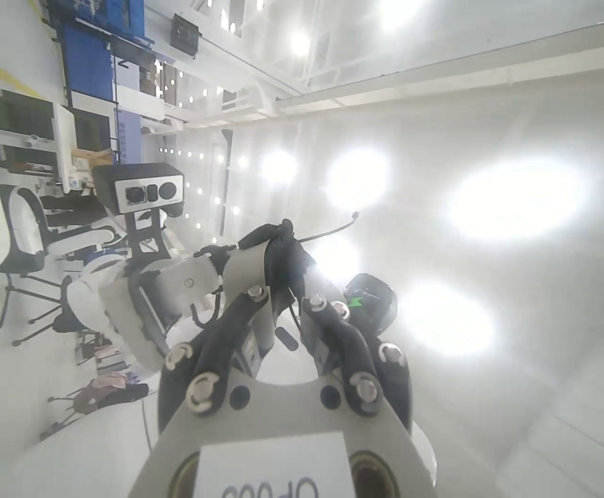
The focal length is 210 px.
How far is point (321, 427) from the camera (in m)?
0.06
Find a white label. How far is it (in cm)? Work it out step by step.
Position in the image: (298, 466)
Opposite edges: (198, 465), (348, 465)
Span in the image = 348 − 198 = 150 px
Real span ≈ 3.4 cm
Distance = focal length × real span ÷ span in the image = 210 × 3.4 ÷ 150 = 4.8 cm
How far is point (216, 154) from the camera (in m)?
6.42
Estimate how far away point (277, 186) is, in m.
5.51
